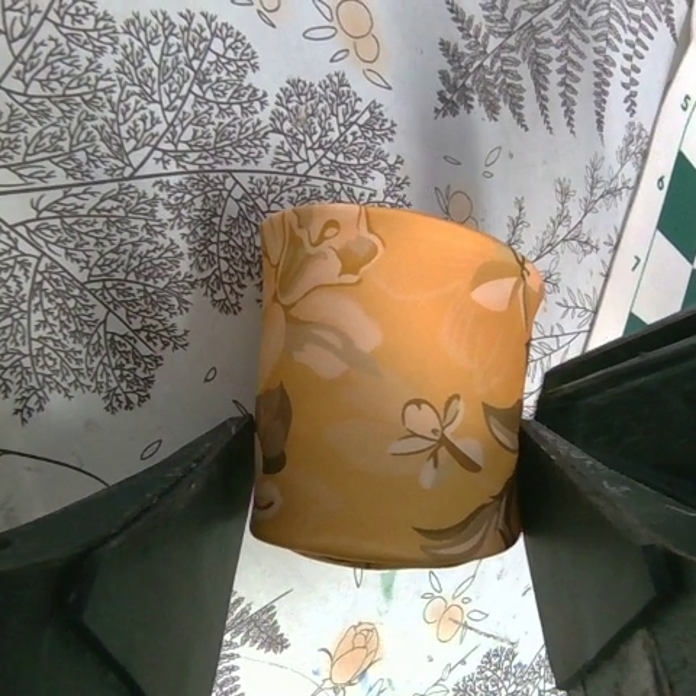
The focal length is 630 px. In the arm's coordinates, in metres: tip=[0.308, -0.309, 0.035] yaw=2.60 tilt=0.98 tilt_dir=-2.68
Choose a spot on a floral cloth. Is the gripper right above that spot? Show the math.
Floral cloth: pixel (38, 152)
Spot straight below the gripper: (376, 433)
Offset right in the picture ≈ -0.065 m
Offset up in the picture ≈ 0.060 m
Picture right, in the arm's axes = (cos(yaw), sin(yaw)) = (cos(2.60), sin(2.60)) = (-0.857, 0.516)
Picture up, in the arm's axes = (-sin(yaw), cos(yaw)) = (-0.516, -0.857)
Move = offset right · picture right + offset up · picture up = -0.065 · (-0.857, 0.516) + 0.060 · (-0.516, -0.857) = (0.025, -0.085) m
New position = tip + move = (0.308, -0.309) + (0.025, -0.085) = (0.333, -0.394) m
Length of the move = √(0.025² + (-0.085)²) = 0.089 m
Lined up (within 0.02 m)? 0.089 ≥ 0.02, so no
